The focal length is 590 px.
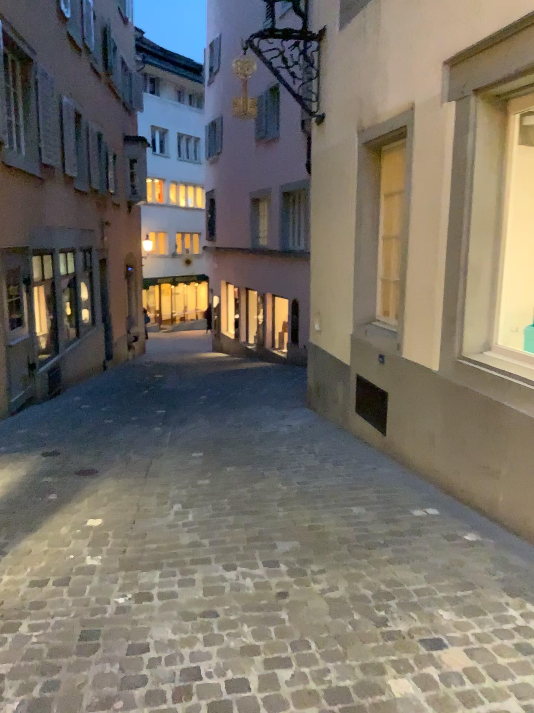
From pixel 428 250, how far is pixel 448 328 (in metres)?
0.61

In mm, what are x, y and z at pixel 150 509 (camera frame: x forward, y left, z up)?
(3828, 747, -1038)

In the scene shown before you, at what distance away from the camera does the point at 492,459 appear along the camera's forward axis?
3.57 metres

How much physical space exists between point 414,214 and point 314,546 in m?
2.60

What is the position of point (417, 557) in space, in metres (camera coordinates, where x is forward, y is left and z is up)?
(3.04, -0.78, -1.07)

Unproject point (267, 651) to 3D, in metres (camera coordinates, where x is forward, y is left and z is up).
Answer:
(2.25, 0.00, -1.15)

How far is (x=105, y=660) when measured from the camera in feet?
7.29

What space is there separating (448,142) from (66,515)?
3.44 m

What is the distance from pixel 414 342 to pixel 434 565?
2014mm

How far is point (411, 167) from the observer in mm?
4543

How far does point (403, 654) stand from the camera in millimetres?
2215

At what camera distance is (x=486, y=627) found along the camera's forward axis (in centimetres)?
239

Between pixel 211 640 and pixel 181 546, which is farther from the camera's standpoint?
pixel 181 546

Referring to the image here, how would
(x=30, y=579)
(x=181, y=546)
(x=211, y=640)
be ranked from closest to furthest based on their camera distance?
(x=211, y=640), (x=30, y=579), (x=181, y=546)

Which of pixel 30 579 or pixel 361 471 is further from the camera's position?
pixel 361 471

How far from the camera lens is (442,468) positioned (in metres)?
4.16

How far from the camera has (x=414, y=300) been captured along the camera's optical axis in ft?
15.0

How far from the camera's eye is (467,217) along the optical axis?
3.91m

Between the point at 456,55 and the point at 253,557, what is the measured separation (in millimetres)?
3254

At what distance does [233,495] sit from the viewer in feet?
13.5

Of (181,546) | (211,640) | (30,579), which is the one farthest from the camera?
(181,546)

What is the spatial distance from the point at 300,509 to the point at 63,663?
1885mm
